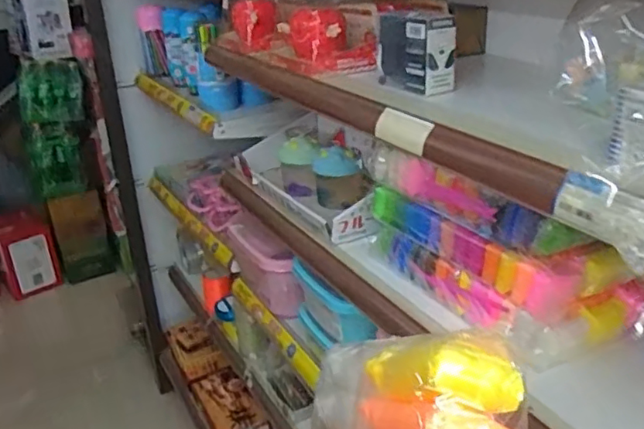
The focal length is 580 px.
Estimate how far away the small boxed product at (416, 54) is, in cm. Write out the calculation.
Edges: (417, 12), (417, 94)
True span ~ 9.9 cm
Apparent span = 94 - 12 = 82 px
Depth = focal length * true span / apparent span = 580 * 9.9 / 82 = 70.0 cm
